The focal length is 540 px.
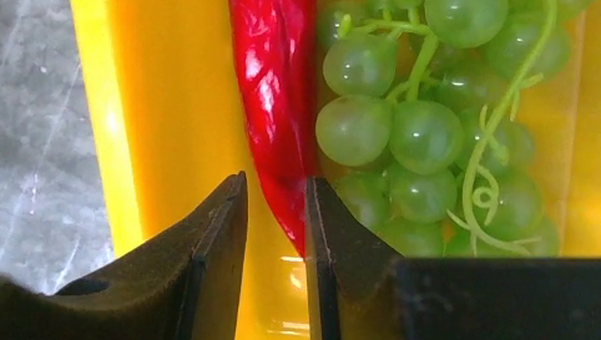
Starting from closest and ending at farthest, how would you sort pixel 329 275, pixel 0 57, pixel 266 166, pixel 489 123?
pixel 329 275, pixel 489 123, pixel 266 166, pixel 0 57

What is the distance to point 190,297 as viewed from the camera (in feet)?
0.253

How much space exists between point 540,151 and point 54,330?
0.158 metres

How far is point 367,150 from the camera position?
13.3cm

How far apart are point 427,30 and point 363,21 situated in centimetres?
1.8

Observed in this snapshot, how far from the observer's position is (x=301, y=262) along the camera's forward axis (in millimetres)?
205

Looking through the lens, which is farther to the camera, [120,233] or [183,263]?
[120,233]

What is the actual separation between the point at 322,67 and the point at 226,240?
6.5 centimetres

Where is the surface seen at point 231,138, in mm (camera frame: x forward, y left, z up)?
(180, 23, 11)

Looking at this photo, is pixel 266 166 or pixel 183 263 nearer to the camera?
pixel 183 263

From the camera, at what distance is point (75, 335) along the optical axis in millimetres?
45

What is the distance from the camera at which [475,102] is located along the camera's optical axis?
0.137 meters

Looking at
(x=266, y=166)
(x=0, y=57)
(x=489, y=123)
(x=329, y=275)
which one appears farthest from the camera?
(x=0, y=57)

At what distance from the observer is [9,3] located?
0.193 metres

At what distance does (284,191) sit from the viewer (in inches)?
6.29

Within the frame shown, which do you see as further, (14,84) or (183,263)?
(14,84)

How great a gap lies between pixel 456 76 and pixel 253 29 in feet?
0.181

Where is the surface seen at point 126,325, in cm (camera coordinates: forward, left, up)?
(4.9, 1.5, -1.4)

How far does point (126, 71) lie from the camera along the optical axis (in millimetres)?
125

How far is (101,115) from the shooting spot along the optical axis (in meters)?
0.129

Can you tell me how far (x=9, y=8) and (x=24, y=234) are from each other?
97mm

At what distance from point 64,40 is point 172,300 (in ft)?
0.516

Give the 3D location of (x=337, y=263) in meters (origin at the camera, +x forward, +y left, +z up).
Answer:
(0.085, -0.006, -0.014)
